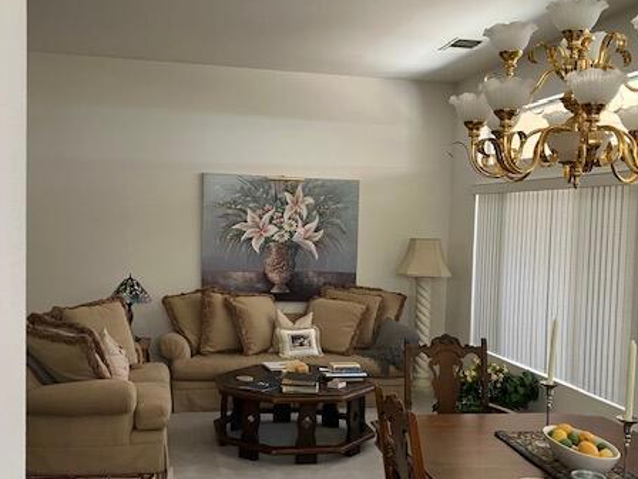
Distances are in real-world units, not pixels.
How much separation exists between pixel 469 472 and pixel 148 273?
464 centimetres

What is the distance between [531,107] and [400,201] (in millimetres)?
1685

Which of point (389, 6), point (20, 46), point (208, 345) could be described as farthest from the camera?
point (208, 345)

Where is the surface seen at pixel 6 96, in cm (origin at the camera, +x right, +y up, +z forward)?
(-44, 20, 107)

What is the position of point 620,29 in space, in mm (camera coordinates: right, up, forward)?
(1955, 1361, 4958)

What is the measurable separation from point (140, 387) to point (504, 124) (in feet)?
10.3

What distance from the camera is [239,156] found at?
274 inches

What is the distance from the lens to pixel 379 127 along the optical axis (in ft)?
23.9

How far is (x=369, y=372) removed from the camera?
6278 millimetres

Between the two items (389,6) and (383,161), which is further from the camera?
(383,161)

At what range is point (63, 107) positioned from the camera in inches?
259

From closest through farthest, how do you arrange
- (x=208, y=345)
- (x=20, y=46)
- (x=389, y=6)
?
1. (x=20, y=46)
2. (x=389, y=6)
3. (x=208, y=345)

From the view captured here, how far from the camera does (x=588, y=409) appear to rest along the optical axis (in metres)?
5.10

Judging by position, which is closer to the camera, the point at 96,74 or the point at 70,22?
the point at 70,22

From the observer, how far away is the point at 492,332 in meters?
6.66

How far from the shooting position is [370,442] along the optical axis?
5409 mm

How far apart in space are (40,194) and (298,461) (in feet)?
10.9

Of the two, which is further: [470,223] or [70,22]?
[470,223]

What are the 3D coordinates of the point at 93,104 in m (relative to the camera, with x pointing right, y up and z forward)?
(-1.95, 1.16, 6.64)

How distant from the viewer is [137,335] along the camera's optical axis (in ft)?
22.2

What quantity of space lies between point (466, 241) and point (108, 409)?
3933 mm

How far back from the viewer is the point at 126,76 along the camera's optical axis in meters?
6.68

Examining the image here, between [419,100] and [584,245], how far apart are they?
2.70m
